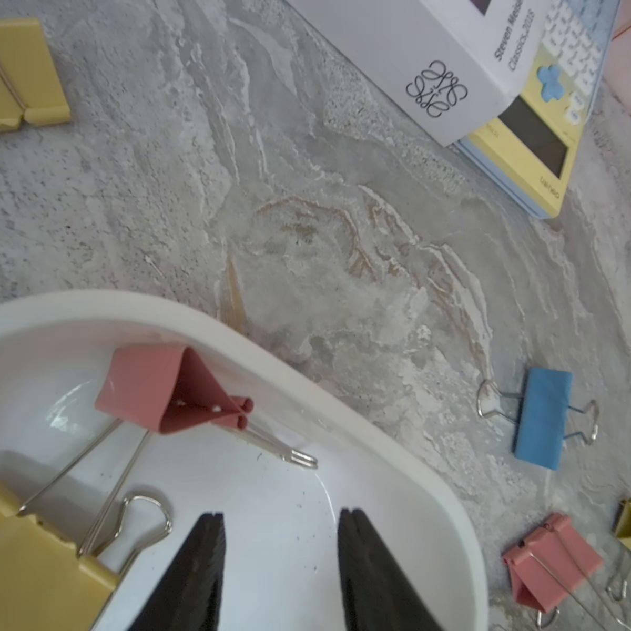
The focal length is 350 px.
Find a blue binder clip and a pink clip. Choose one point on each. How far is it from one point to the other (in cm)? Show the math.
Blue binder clip: pixel (540, 439), depth ~ 18.9 cm
Pink clip: pixel (548, 548), depth ~ 19.5 cm
Gap in the image plane ~ 5.9 cm
Depth gap = 19.5 - 18.9 = 0.6 cm
Total distance = sqrt(gap in the image plane**2 + depth gap**2) = sqrt(5.9**2 + 0.6**2) = 5.9 cm
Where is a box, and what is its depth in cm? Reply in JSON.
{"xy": [446, 56], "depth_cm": 14.1}
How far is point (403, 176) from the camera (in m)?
0.17
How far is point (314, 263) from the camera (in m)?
0.16
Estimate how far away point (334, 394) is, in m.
0.16
